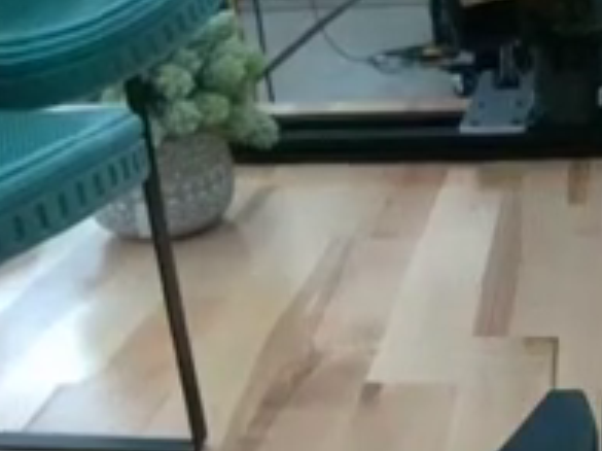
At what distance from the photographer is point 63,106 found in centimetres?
27.2

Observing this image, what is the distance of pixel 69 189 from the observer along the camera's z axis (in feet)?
0.727

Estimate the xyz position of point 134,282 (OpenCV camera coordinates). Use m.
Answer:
(-0.074, 0.027, 0.490)

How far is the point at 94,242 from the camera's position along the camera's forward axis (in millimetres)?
538

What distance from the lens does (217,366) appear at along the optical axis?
1.353ft

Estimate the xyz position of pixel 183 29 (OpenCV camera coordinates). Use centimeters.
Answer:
(-3.0, -5.3, 28.7)

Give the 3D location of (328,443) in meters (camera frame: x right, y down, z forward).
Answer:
(0.011, 0.076, 0.351)

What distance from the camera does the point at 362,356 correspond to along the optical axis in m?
0.399

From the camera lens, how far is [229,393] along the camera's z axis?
0.392 meters

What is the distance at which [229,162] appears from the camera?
1.989ft

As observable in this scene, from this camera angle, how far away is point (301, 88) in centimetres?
71.7

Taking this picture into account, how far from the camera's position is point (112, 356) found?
0.432m
